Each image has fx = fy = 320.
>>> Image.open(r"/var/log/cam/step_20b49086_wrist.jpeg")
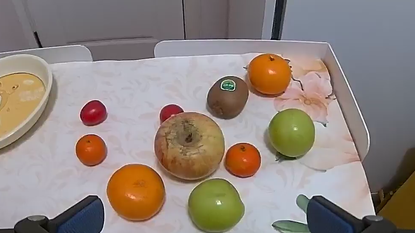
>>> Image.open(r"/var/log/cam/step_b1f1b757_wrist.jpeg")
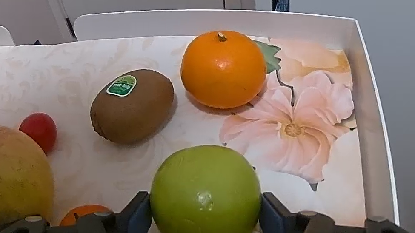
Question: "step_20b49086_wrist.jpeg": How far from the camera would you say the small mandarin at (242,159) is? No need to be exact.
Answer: It's about 34 cm away.

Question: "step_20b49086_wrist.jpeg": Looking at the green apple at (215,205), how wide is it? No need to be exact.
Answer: The green apple at (215,205): about 5 cm.

